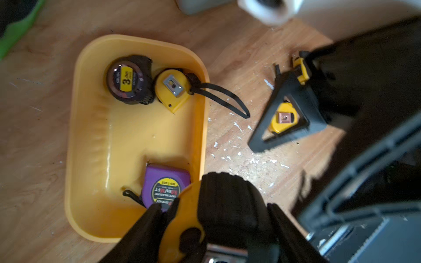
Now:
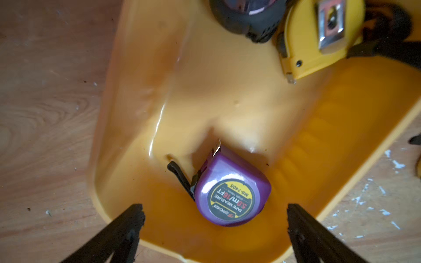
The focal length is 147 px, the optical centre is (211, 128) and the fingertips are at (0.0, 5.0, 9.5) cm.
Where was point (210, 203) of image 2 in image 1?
[154, 200]
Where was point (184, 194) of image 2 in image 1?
[140, 208]
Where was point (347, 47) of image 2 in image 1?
[187, 91]
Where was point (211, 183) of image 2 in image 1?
[150, 187]
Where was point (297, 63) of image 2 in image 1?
[168, 105]
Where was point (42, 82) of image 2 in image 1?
[20, 176]
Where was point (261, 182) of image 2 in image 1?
[181, 173]
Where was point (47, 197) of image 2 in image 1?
out of view
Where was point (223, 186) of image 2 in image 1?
[157, 185]
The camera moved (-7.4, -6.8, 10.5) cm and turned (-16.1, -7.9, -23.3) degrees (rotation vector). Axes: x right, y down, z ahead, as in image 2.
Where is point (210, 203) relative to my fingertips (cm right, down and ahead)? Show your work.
In image 1: (154, 200)
Lens distortion: small
Without the rotation = (154, 200) rotated by (16.1, 7.9, 23.3) degrees = (166, 132)
Parallax in y = 132 - 203 = -71 px
Pixels from centre = 132 - 128 = 4 px
Depth = (focal length * move down - pixels from centre * move ahead) / parallax = (147 * (-6.8) - 4 * 10.5) / (-71) = (-999.6 - 42) / (-71) = -1041.6 / (-71) = 14.7 cm
Right of the camera: about -0.1 cm
Down from the camera: about 7.0 cm
From the fingertips = (right, down, depth) - fingertips = (-0.1, 7.0, 14.7) - (0.0, 5.0, 9.5) = (-0.1, 2.0, 5.2) cm
Is that point where the fingertips would close? no
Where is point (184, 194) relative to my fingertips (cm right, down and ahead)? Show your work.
In image 1: (140, 208)
Lens distortion: small
Without the rotation = (140, 208) rotated by (16.1, 7.9, 23.3) degrees = (153, 133)
Parallax in y = 133 - 194 = -61 px
Pixels from centre = 133 - 128 = 5 px
Depth = (focal length * move down - pixels from centre * move ahead) / parallax = (147 * (-6.8) - 5 * 10.5) / (-61) = (-999.6 - 52.5) / (-61) = -1052.1 / (-61) = 17.2 cm
Right of the camera: about -3.1 cm
Down from the camera: about 7.3 cm
From the fingertips = (right, down, depth) - fingertips = (-3.1, 7.3, 17.2) - (0.0, 5.0, 9.5) = (-3.1, 2.3, 7.7) cm
Is that point where the fingertips would close? no
